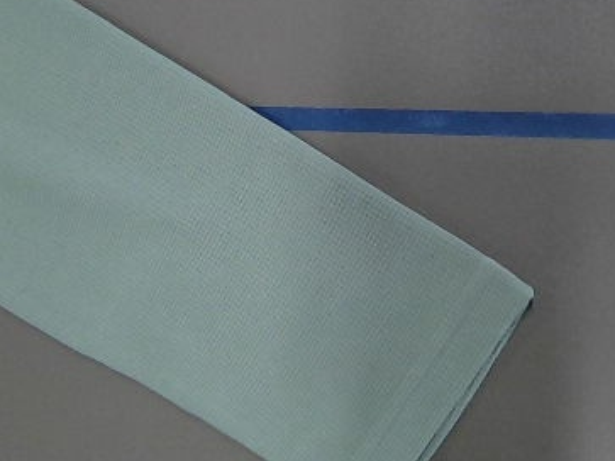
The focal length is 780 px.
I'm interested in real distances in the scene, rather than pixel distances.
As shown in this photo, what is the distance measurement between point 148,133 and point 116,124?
0.017m

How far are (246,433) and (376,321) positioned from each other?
7.8 cm

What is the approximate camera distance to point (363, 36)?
1.083ft

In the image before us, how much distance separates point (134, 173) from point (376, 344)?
0.135 m

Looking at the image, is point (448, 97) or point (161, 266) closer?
point (448, 97)

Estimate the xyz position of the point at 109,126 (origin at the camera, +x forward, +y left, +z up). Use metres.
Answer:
(0.367, 0.090, 0.047)

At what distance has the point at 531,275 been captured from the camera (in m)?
0.308

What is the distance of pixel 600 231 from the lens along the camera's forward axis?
0.984 ft

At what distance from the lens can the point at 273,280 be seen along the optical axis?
0.342 metres

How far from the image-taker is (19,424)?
0.382 m

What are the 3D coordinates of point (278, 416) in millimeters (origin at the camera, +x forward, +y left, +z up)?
(341, 12, -81)

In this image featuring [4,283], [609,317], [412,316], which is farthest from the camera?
[4,283]

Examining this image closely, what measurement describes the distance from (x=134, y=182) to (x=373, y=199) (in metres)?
0.111

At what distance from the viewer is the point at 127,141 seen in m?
0.364

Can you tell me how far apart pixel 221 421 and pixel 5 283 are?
4.89 inches

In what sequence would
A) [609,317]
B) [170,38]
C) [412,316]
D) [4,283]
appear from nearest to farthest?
[609,317], [412,316], [170,38], [4,283]

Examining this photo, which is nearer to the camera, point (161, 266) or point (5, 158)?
point (161, 266)

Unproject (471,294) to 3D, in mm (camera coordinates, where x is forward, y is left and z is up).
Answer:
(315, -67, -26)

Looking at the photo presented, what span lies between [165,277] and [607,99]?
204 millimetres

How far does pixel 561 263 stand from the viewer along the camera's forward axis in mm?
305

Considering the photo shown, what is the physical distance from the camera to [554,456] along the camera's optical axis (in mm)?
305

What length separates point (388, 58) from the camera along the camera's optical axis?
32.7cm
